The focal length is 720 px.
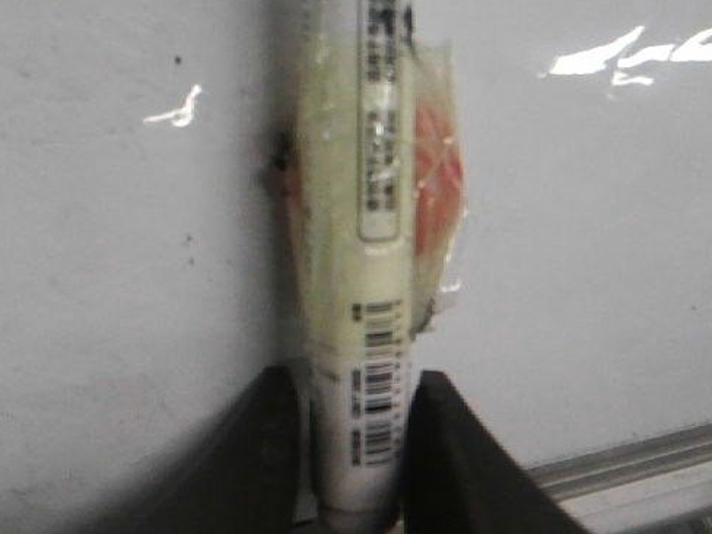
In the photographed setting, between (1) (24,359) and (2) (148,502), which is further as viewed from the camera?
(1) (24,359)

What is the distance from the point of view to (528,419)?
0.14 metres

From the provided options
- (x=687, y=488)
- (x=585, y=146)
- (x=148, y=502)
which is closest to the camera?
(x=148, y=502)

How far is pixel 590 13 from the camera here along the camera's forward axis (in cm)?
11.8

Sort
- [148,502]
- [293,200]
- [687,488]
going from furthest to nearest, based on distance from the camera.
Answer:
[687,488]
[293,200]
[148,502]

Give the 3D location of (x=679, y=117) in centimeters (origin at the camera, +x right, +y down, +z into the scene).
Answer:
(5.9, -2.7, 13.0)

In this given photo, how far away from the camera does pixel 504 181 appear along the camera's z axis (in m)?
0.12

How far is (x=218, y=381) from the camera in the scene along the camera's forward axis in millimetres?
115

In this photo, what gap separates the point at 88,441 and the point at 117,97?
0.05 m

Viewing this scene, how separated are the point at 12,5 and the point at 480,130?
71mm

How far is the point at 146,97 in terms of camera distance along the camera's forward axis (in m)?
0.10

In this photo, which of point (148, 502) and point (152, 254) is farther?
point (152, 254)

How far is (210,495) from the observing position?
0.08 meters

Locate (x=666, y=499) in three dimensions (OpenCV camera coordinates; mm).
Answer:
(64, 48, 154)

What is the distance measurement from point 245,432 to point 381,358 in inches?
0.84

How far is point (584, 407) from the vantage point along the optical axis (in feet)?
0.47

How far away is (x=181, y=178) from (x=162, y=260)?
0.041 feet

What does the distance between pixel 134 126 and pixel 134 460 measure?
5.2cm

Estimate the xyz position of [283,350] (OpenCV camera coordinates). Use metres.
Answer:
(-0.012, 0.013, 0.116)

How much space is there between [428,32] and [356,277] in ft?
0.14

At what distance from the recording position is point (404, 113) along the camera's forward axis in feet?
0.29

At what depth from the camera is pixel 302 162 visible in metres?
0.09

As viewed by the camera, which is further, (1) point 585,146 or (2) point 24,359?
(1) point 585,146
